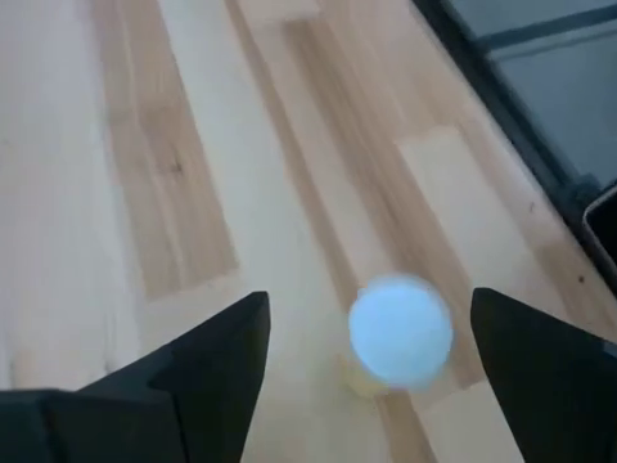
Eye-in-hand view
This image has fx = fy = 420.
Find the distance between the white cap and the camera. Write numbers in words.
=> four inches
